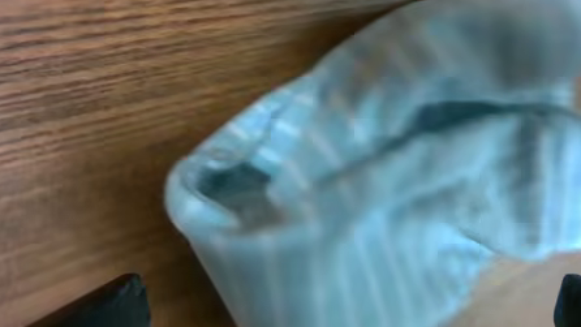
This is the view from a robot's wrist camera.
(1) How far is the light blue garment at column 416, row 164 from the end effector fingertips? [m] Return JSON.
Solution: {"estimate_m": 0.05}
